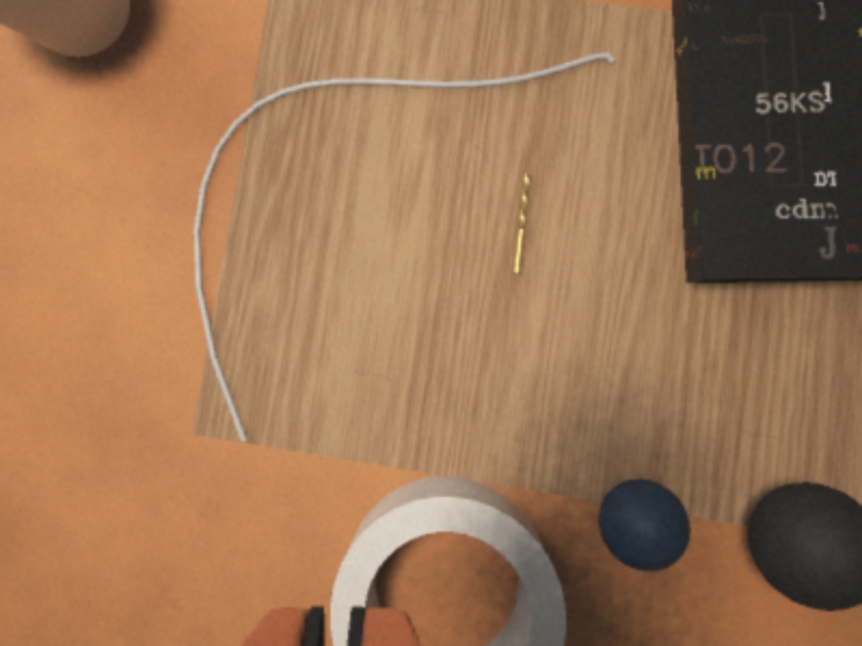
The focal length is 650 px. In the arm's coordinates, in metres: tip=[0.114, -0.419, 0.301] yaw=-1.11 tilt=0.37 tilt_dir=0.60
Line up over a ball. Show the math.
Ball: pixel (644, 526)
Spot straight below the gripper: (413, 422)
Error right in the image ≈ 0.109 m
Error up in the image ≈ -0.041 m
Image right, in the arm's axes = (cos(yaw), sin(yaw)) = (cos(-1.11), sin(-1.11)) = (0.445, -0.896)
Image up, in the arm's axes = (-sin(yaw), cos(yaw)) = (0.896, 0.445)
Move = error right × image right + error up × image up = 0.109 × (0.445, -0.896) + (-0.041) × (0.896, 0.445) = (0.012, -0.116) m
New position = tip + move = (0.114, -0.419) + (0.012, -0.116) = (0.126, -0.535) m
Distance to move = √(0.012² + (-0.116)²) = 0.117 m
Lined up to begin with (within 0.02 m)? 0.117 ≥ 0.02, so no
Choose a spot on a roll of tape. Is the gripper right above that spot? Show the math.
Roll of tape: pixel (472, 510)
Spot straight below the gripper: (413, 422)
Error right in the image ≈ 0.030 m
Error up in the image ≈ -0.035 m
Image right, in the arm's axes = (cos(yaw), sin(yaw)) = (cos(-1.11), sin(-1.11)) = (0.445, -0.896)
Image up, in the arm's axes = (-sin(yaw), cos(yaw)) = (0.896, 0.445)
Move = error right × image right + error up × image up = 0.030 × (0.445, -0.896) + (-0.035) × (0.896, 0.445) = (-0.018, -0.042) m
New position = tip + move = (0.114, -0.419) + (-0.018, -0.042) = (0.096, -0.461) m
Distance to move = √((-0.018)² + (-0.042)²) = 0.046 m
Lined up (within 0.02 m)? 0.046 ≥ 0.02, so no
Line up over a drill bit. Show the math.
Drill bit: pixel (521, 230)
Spot straight below the gripper: (413, 422)
Error right in the image ≈ 0.058 m
Error up in the image ≈ 0.104 m
Image right, in the arm's axes = (cos(yaw), sin(yaw)) = (cos(-1.11), sin(-1.11)) = (0.445, -0.896)
Image up, in the arm's axes = (-sin(yaw), cos(yaw)) = (0.896, 0.445)
Move = error right × image right + error up × image up = 0.058 × (0.445, -0.896) + 0.104 × (0.896, 0.445) = (0.119, -0.006) m
New position = tip + move = (0.114, -0.419) + (0.119, -0.006) = (0.233, -0.425) m
Distance to move = √(0.119² + (-0.006)²) = 0.119 m
Lined up to begin with (within 0.02 m)? 0.119 ≥ 0.02, so no
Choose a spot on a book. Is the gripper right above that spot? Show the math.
Book: pixel (819, 72)
Spot straight below the gripper: (413, 422)
Error right in the image ≈ 0.210 m
Error up in the image ≈ 0.184 m
Image right, in the arm's axes = (cos(yaw), sin(yaw)) = (cos(-1.11), sin(-1.11)) = (0.445, -0.896)
Image up, in the arm's axes = (-sin(yaw), cos(yaw)) = (0.896, 0.445)
Move = error right × image right + error up × image up = 0.210 × (0.445, -0.896) + 0.184 × (0.896, 0.445) = (0.258, -0.106) m
New position = tip + move = (0.114, -0.419) + (0.258, -0.106) = (0.372, -0.525) m
Distance to move = √(0.258² + (-0.106)²) = 0.279 m
Lined up (within 0.02 m)? 0.279 ≥ 0.02, so no
